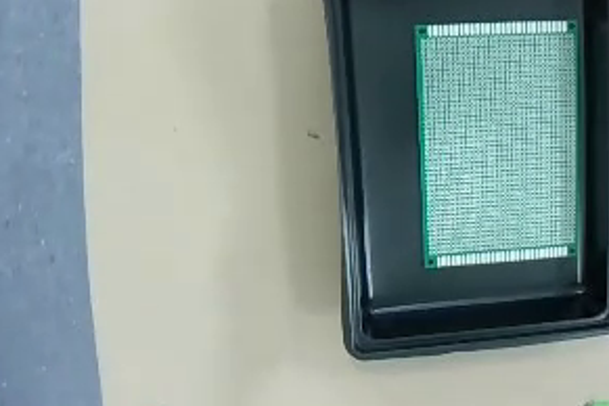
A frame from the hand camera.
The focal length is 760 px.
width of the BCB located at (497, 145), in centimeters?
7.9 cm
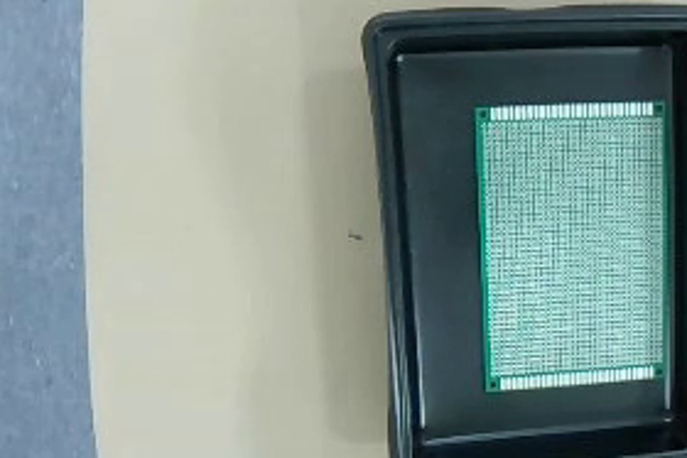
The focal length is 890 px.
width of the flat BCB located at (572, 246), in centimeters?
7.9 cm
